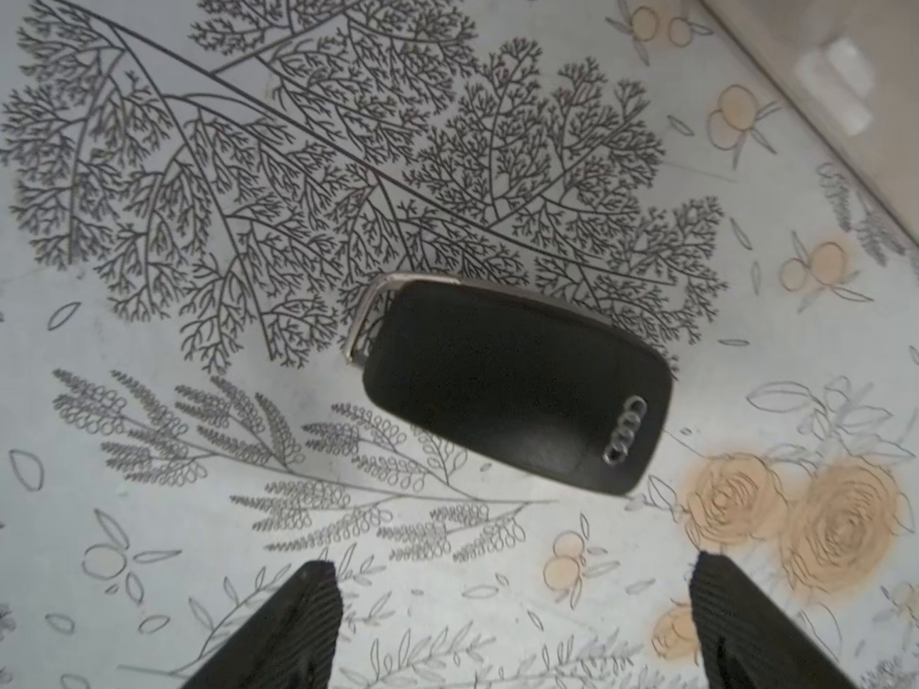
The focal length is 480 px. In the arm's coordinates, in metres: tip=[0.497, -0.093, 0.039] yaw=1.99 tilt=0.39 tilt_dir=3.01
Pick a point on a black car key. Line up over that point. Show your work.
Black car key: pixel (512, 386)
Going straight down, the gripper lands at: (485, 503)
Offset right in the picture: about 0.002 m
Offset up in the picture: about 0.034 m
Picture right, in the arm's axes = (cos(yaw), sin(yaw)) = (cos(1.99), sin(1.99)) = (-0.407, 0.913)
Picture up, in the arm's axes = (-sin(yaw), cos(yaw)) = (-0.913, -0.407)
Move = offset right * picture right + offset up * picture up = 0.002 * (-0.407, 0.913) + 0.034 * (-0.913, -0.407) = (-0.032, -0.012) m
Goal = tip + move = (0.497, -0.093) + (-0.032, -0.012) = (0.465, -0.105) m
Length of the move = sqrt((-0.032)^2 + (-0.012)^2) = 0.034 m
Lined up to begin with (within 0.02 m)? 0.034 >= 0.02, so no
